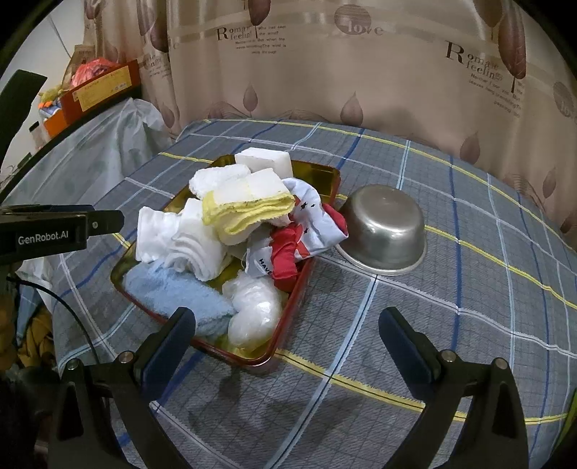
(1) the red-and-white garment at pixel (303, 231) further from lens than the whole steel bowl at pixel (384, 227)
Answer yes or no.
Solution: No.
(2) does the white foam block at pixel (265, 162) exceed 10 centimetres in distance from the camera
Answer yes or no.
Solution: Yes.
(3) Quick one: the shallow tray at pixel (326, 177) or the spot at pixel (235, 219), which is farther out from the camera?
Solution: The shallow tray at pixel (326, 177).
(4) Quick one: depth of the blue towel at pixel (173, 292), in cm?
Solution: 16.8 centimetres.
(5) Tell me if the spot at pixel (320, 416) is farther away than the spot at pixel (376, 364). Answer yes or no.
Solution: No.
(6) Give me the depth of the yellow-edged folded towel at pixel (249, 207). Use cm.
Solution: 16.5 centimetres.
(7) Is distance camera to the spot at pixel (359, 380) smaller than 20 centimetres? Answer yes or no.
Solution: Yes.
